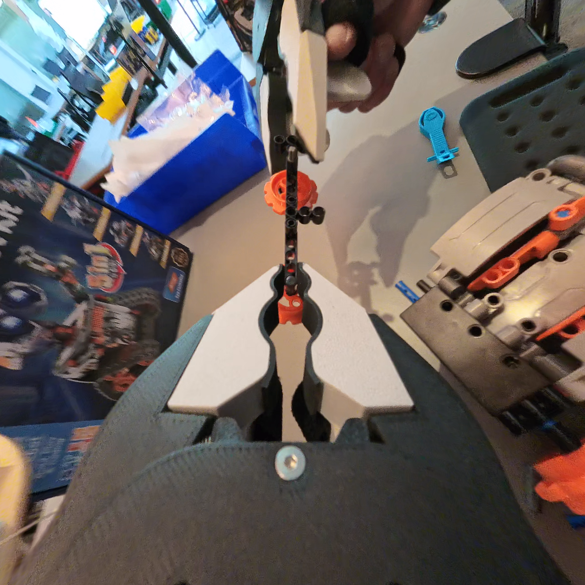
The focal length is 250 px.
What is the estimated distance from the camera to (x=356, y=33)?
0.149 m

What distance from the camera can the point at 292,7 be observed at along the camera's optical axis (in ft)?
0.459

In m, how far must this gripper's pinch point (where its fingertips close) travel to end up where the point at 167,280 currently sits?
0.291

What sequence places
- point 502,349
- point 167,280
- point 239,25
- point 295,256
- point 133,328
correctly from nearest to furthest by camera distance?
point 502,349, point 295,256, point 133,328, point 167,280, point 239,25

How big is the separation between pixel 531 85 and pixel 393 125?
0.127 m

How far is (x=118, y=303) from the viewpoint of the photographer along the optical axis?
0.311 meters

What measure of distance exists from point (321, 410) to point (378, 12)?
0.265m

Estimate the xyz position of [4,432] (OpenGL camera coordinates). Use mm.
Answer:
(-257, -125, -219)

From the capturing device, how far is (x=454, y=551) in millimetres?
39

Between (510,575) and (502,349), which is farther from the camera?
(502,349)

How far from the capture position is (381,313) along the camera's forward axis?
23.9 cm

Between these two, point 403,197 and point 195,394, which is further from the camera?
point 403,197

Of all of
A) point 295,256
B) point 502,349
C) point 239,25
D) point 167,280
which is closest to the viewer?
point 502,349

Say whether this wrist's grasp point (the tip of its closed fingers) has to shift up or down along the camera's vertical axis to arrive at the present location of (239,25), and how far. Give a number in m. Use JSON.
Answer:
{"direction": "up", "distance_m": 1.424}

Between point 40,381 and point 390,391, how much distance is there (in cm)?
33.3

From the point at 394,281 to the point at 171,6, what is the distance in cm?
569.4

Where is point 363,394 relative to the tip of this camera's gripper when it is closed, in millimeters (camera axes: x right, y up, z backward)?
(19, -43, 86)

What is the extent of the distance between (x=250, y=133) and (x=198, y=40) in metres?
4.894

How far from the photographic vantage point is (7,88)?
4549 mm

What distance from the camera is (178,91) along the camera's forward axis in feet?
1.442

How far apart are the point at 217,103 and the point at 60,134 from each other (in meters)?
4.390

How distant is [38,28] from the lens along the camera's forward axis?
423.2cm

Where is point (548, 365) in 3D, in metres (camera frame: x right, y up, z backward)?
(0.096, -0.027, -0.092)

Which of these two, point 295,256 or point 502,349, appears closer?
point 502,349

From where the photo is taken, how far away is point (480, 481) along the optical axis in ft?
0.164

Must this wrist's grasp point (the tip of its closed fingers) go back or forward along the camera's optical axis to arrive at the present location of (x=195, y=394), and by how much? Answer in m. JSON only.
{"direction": "back", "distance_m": 0.085}

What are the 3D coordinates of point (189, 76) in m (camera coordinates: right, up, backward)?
(-0.182, 0.382, -0.434)
